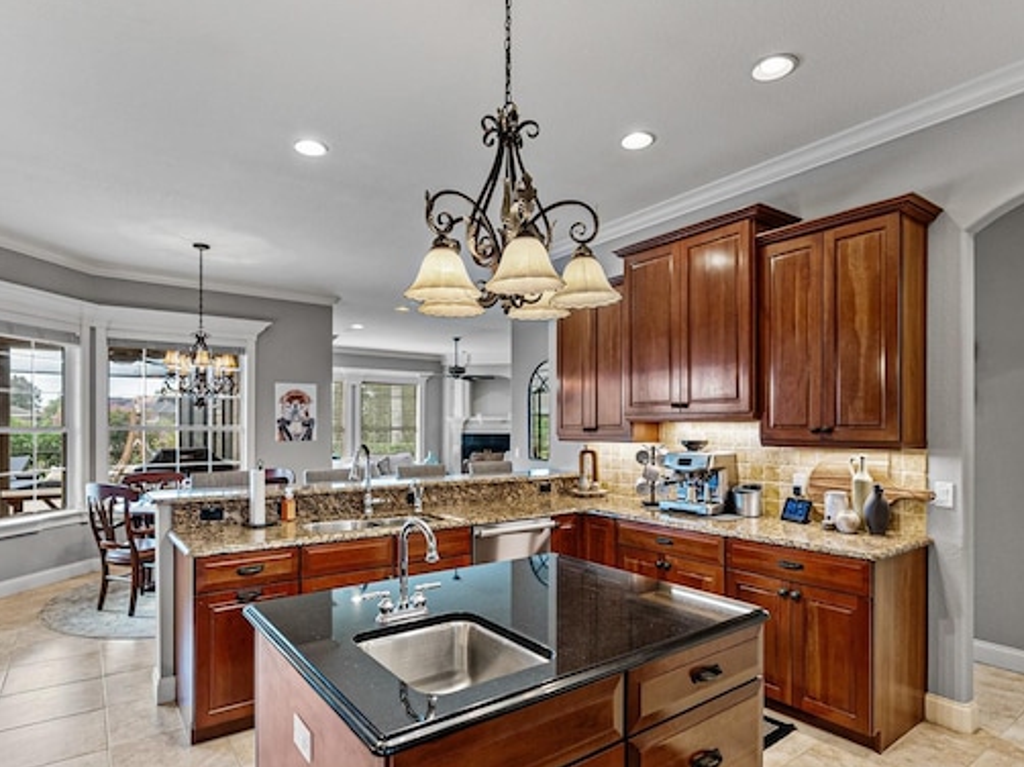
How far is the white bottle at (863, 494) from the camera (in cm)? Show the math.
Edge pixels: (862, 453), (864, 527)
Actual size ~ 36.7 cm
Size in the image = sqrt((864 - 862)**2 + (527 - 453)**2) = 74 px
Focal length ~ 630 px
Depth = focal length * actual size / size in the image = 630 * 36.7 / 74 = 312.4 cm
